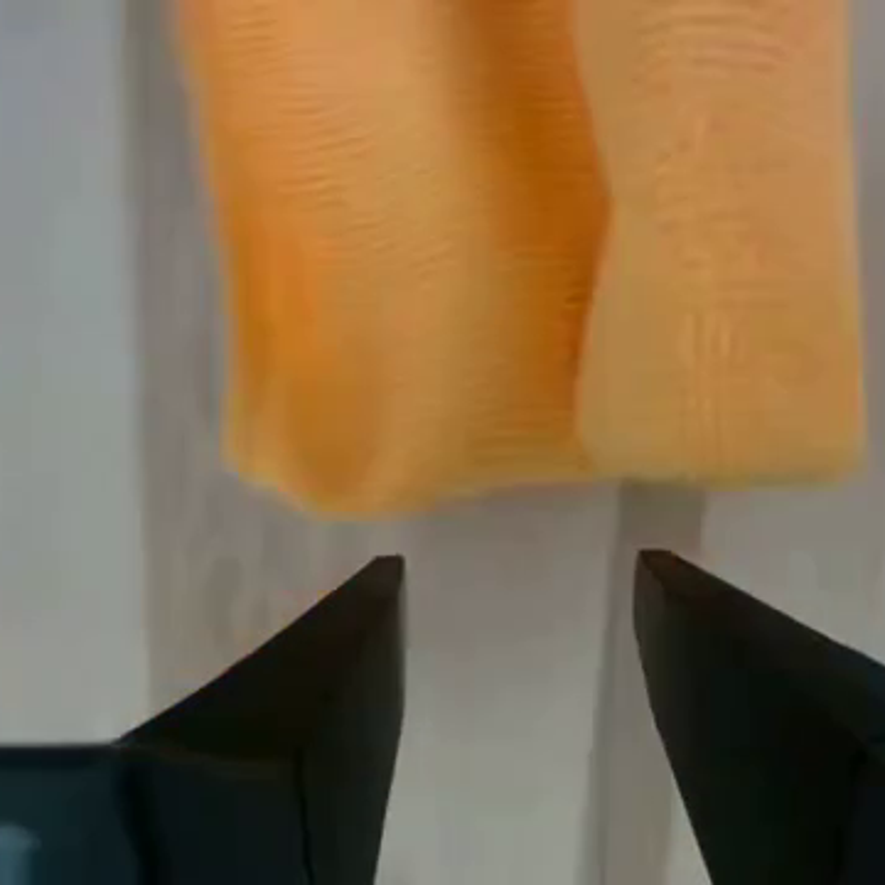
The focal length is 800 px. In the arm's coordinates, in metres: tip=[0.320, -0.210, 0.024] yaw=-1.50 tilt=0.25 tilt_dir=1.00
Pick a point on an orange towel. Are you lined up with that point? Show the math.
Orange towel: pixel (529, 180)
Going straight down, the gripper lands at: (541, 512)
Offset right in the image ≈ -0.001 m
Offset up in the image ≈ 0.056 m
Image right, in the arm's axes = (cos(yaw), sin(yaw)) = (cos(-1.50), sin(-1.50)) = (0.071, -0.997)
Image up, in the arm's axes = (-sin(yaw), cos(yaw)) = (0.997, 0.071)
Move = offset right × image right + offset up × image up = -0.001 × (0.071, -0.997) + 0.056 × (0.997, 0.071) = (0.056, 0.005) m
Goal = tip + move = (0.320, -0.210) + (0.056, 0.005) = (0.376, -0.205) m
Length of the move = √(0.056² + 0.005²) = 0.056 m
Lined up (within 0.02 m)? 0.056 ≥ 0.02, so no
